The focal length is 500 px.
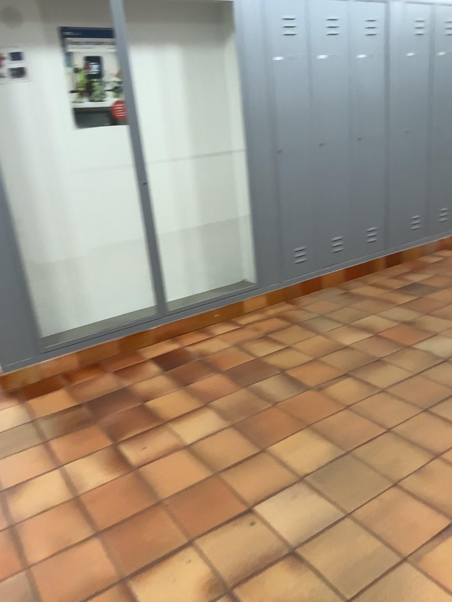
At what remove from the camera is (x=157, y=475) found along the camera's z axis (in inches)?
82.6

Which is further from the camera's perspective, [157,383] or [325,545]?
[157,383]

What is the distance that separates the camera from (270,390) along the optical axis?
2.66 meters

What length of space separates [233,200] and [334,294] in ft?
3.61

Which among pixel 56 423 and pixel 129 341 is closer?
pixel 56 423

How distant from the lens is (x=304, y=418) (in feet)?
7.79

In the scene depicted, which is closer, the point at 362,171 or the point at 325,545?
the point at 325,545

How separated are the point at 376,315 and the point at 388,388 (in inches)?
39.3

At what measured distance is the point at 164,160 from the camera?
3635 millimetres

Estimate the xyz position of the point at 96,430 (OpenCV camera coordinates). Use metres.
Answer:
(-0.64, 0.67, 2.47)

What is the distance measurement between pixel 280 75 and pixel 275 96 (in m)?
0.15

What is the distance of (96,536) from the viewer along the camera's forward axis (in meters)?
1.80

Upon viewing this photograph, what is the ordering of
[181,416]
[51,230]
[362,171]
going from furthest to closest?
[362,171] > [51,230] > [181,416]

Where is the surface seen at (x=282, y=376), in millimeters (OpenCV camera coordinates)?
(322, 458, 2791)

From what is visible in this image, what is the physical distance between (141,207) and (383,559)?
107 inches

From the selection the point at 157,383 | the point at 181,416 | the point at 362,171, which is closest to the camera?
the point at 181,416

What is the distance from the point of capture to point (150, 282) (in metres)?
3.61

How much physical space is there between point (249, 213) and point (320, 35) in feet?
4.55

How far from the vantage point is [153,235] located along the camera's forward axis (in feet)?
11.7

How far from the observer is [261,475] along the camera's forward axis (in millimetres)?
2031

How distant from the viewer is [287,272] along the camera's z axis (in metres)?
4.05

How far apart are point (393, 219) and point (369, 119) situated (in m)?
0.92

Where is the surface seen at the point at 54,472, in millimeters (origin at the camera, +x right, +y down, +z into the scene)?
(-749, 783, 2188)
